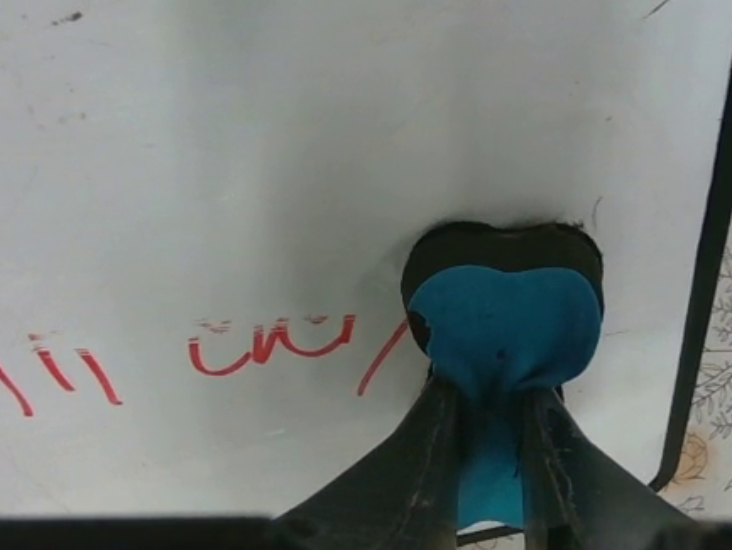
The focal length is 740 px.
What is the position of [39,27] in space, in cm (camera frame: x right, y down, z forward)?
(-4.7, -3.7, 12.0)

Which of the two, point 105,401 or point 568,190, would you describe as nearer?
point 568,190

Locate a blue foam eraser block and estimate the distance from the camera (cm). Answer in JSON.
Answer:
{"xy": [502, 324], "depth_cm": 12.5}

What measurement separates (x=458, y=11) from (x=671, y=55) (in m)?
0.037

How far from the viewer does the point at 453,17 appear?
0.120 meters

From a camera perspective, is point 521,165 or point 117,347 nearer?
point 521,165

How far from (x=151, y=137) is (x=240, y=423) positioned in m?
0.072

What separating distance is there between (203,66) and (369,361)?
0.070 m

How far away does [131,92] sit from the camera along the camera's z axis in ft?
0.416

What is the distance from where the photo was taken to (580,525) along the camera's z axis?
73 millimetres

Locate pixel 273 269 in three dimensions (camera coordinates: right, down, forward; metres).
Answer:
(-0.017, -0.001, 0.146)

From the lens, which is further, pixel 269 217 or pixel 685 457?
pixel 685 457

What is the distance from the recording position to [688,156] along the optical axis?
0.131 meters

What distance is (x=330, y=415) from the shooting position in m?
0.173

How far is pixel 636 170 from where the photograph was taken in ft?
0.436

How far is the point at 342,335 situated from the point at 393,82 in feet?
0.188

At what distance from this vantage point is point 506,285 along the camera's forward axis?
12.2 centimetres

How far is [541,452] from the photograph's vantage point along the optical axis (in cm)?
10.0
